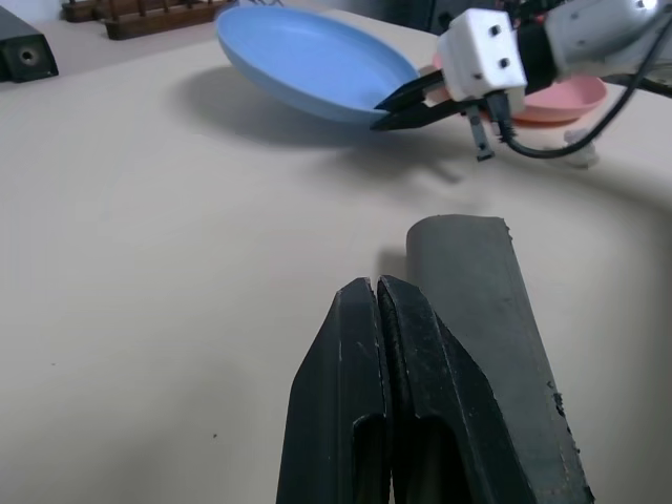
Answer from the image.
**Question:** Camera distance of the case @ x=483, y=314? [m] Leave out the unit.
**Answer:** 0.177

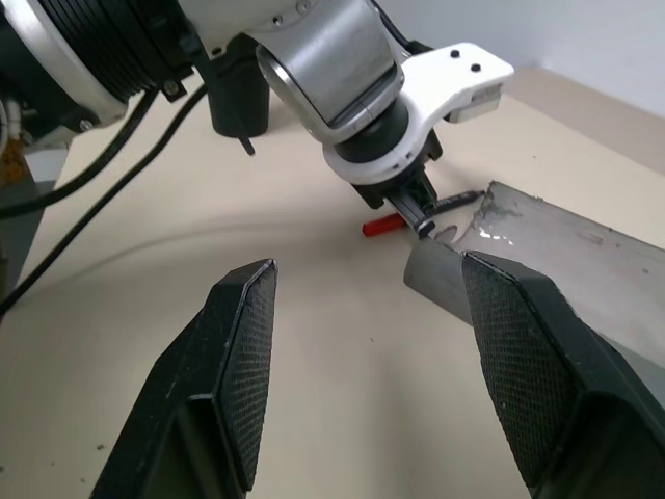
**Question:** Camera distance of the red cap @ x=381, y=224? [m] Leave out the unit.
**Answer:** 0.300

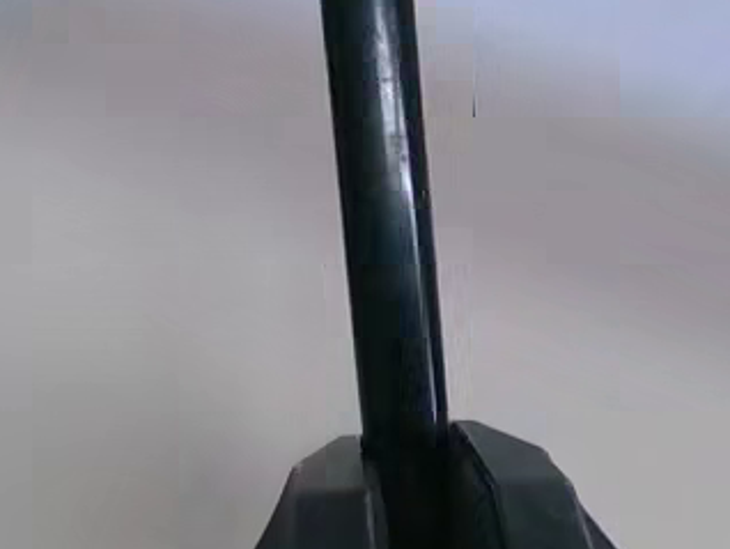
**Question:** Camera distance of the spot at x=379, y=256? [m] Leave out the unit.
**Answer:** 0.094

